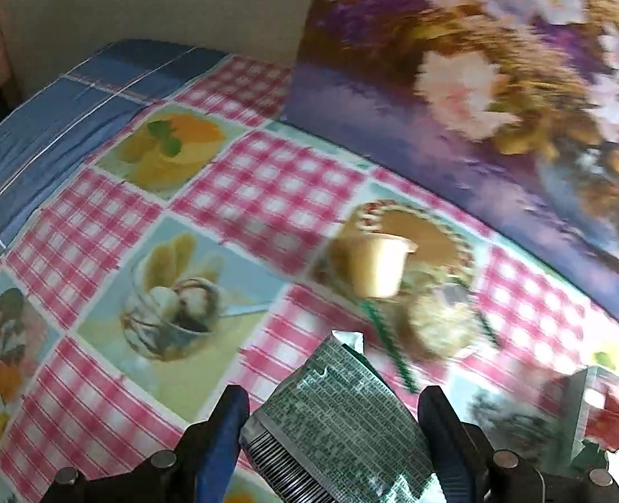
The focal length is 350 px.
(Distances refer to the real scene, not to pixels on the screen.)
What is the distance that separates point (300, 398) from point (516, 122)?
258mm

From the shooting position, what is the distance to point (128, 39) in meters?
0.484

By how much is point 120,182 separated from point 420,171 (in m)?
0.269

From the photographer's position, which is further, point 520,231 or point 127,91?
point 127,91

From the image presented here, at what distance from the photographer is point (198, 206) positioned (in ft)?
0.877

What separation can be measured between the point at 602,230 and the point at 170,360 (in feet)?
1.164

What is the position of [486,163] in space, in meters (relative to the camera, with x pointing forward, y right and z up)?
(0.257, 0.145, 0.078)

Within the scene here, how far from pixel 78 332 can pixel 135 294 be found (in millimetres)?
52

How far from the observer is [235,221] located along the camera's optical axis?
0.262m

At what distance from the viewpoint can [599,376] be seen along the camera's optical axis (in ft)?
0.602

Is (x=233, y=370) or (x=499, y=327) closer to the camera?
(x=233, y=370)

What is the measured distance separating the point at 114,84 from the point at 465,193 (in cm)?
45.5

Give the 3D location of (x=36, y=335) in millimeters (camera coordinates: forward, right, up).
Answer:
(196, -208, -53)

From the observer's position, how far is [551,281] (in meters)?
0.259

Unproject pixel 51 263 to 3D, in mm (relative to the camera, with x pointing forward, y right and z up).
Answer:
(230, -214, -1)

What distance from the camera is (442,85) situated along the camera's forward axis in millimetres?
242

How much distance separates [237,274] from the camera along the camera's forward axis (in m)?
0.237

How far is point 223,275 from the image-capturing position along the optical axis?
23.5 cm

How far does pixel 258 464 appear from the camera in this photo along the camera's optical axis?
8.3 cm

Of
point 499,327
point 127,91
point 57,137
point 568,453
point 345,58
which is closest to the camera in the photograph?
point 568,453

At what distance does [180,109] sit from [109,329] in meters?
0.250

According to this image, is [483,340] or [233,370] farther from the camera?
[483,340]

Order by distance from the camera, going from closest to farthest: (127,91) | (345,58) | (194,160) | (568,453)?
(568,453)
(345,58)
(194,160)
(127,91)
